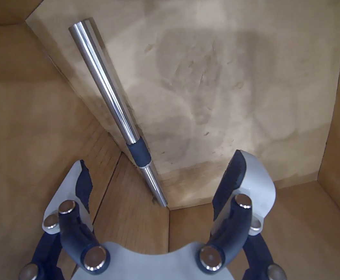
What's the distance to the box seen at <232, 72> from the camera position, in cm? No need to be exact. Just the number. 15
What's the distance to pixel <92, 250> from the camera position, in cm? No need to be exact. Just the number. 6
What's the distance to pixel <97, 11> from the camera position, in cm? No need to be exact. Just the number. 12
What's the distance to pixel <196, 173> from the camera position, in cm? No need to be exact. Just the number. 23
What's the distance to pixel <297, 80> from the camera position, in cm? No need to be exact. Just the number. 15
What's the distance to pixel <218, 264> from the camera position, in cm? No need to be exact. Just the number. 6
